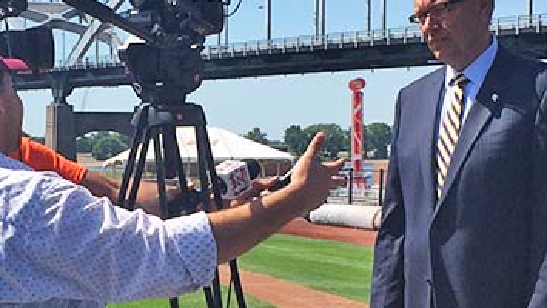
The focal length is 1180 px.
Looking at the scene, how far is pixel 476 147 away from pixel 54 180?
1.53 meters

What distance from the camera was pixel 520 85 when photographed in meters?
3.61

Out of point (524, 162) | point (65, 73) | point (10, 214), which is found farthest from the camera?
point (65, 73)

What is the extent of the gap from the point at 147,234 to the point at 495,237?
4.62 ft

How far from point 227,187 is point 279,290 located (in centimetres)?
1505

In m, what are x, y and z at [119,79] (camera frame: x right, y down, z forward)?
(-9.55, -4.64, 72.73)

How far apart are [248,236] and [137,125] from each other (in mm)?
1035

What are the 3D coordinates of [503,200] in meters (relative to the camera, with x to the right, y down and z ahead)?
(0.67, 0.14, 3.52)

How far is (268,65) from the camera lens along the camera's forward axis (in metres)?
70.6

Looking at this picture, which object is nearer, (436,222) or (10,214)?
(10,214)

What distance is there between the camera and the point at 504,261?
351 centimetres

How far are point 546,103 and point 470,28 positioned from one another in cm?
35

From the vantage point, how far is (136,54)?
11.2ft

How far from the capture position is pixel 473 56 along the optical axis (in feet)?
12.2

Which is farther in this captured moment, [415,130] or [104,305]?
[415,130]

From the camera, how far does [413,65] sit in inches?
2613

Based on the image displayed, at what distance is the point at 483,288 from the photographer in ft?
11.5

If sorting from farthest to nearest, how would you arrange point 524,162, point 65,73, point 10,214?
point 65,73 → point 524,162 → point 10,214

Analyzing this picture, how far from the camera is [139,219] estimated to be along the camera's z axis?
2481mm

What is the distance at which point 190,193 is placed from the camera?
3533 millimetres

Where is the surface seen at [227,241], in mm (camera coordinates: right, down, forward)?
(-99, 186, 2518)

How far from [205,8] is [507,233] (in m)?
1.12
